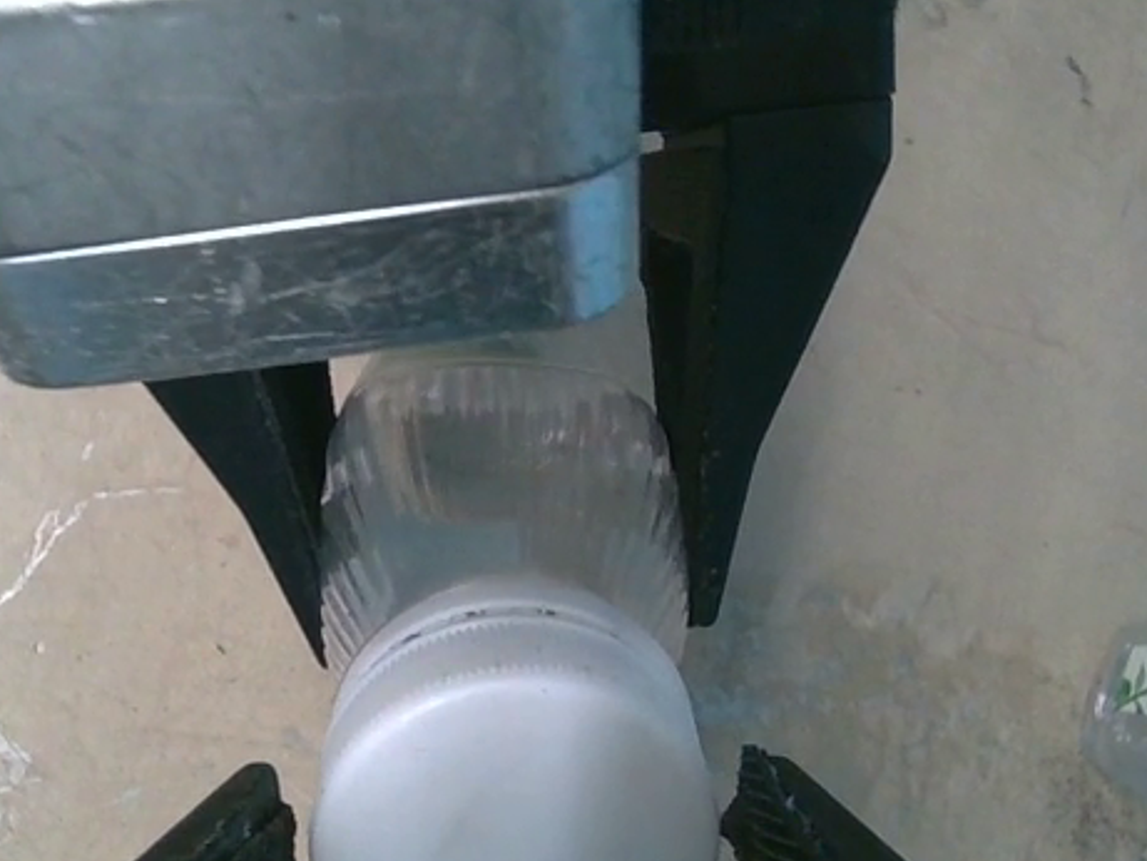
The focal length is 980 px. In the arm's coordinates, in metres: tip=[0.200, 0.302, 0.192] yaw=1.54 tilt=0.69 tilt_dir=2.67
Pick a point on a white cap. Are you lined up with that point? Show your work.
White cap: pixel (513, 819)
Spot straight below the gripper: (515, 811)
Gap right in the image ≈ -0.002 m
Gap up in the image ≈ 0.001 m
Image right, in the arm's axes = (cos(yaw), sin(yaw)) = (cos(1.54), sin(1.54)) = (0.031, 1.000)
Image up, in the arm's axes = (-sin(yaw), cos(yaw)) = (-1.000, 0.031)
Move = gap right × image right + gap up × image up = -0.002 × (0.031, 1.000) + 0.001 × (-1.000, 0.031) = (-0.001, -0.002) m
Target = tip + move = (0.200, 0.302) + (-0.001, -0.002) = (0.199, 0.300) m
Distance to move = √((-0.001)² + (-0.002)²) = 0.002 m
Lined up (within 0.02 m)? 0.002 < 0.02, so yes
